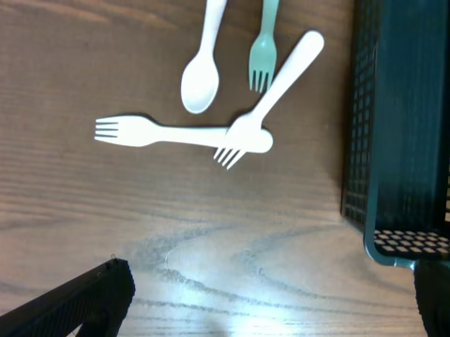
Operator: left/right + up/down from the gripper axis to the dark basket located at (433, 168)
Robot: Right: 17.2 cm; down: 6.8 cm
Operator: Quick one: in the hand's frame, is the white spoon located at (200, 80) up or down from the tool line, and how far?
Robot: Up: 2.3 cm
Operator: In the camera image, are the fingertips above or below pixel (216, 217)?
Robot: Below
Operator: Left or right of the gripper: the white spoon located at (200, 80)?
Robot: Left
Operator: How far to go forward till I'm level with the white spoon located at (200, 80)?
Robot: Around 21.3 cm
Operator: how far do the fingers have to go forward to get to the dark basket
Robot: Around 21.5 cm
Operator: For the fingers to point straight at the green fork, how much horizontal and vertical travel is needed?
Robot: Left: 0.7 cm; up: 4.3 cm
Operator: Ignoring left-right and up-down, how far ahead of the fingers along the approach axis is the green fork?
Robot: Around 23.6 cm
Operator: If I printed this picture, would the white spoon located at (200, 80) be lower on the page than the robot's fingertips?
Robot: No
